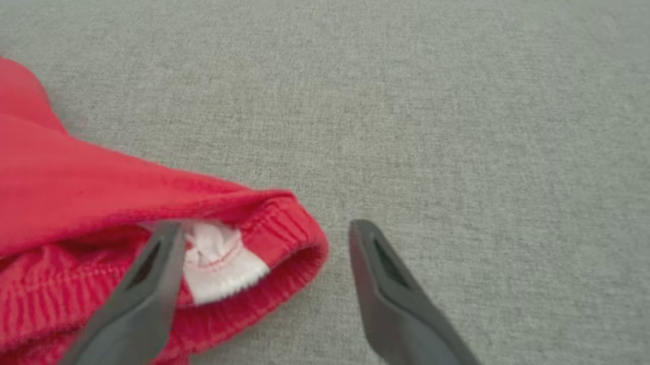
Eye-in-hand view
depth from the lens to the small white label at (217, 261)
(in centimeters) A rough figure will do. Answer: I'd estimate 10 centimeters.
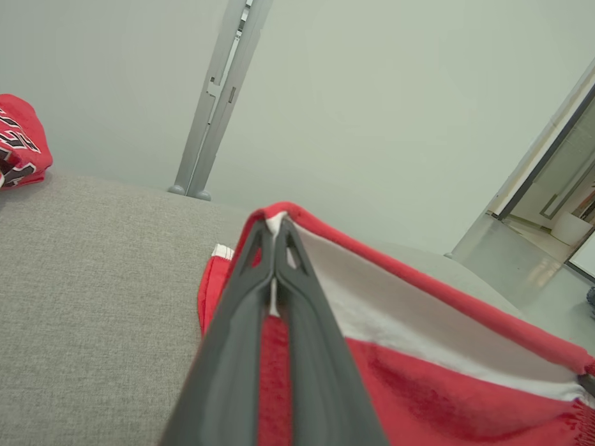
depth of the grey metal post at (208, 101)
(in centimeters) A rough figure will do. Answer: I'd estimate 65 centimeters.
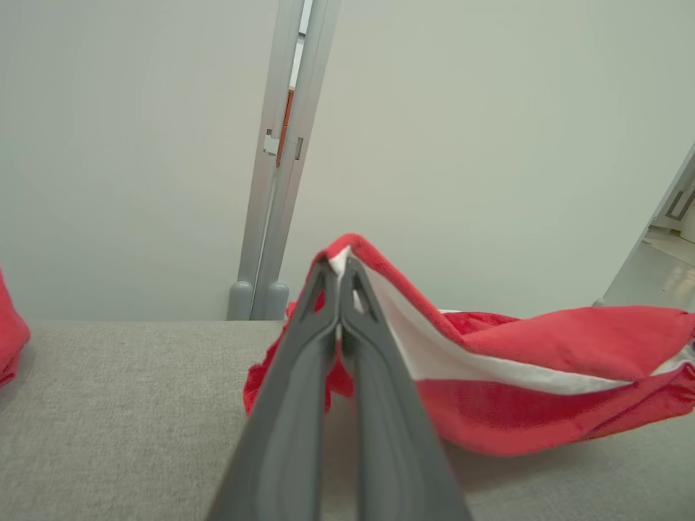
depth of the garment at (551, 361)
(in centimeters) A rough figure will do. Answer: I'd estimate 17 centimeters.
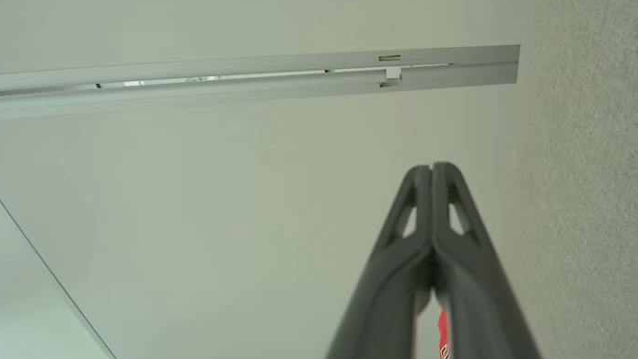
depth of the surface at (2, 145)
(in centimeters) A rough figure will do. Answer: I'd estimate 88 centimeters.
